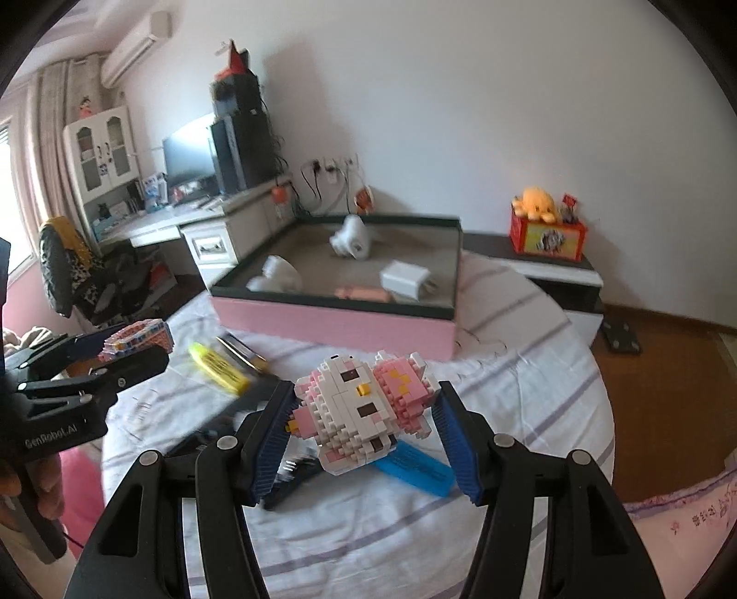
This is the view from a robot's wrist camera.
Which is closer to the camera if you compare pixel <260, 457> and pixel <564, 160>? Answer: pixel <260, 457>
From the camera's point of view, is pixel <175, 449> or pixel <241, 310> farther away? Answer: pixel <241, 310>
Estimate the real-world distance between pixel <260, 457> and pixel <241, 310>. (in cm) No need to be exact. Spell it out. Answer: twenty-six centimetres
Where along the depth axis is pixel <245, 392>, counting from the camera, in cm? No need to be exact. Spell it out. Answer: twenty-four centimetres
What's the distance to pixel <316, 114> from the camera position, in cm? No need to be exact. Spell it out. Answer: one hundred nine centimetres
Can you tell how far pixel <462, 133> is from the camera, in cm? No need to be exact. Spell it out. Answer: ninety-eight centimetres
